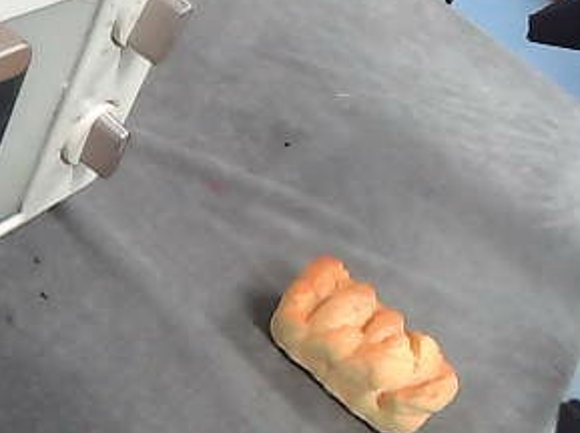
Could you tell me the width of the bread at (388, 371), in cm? That'd be about 5.6 centimetres.
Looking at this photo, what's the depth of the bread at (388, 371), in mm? I'd say 476 millimetres.
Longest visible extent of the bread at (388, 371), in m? Looks like 0.102 metres.
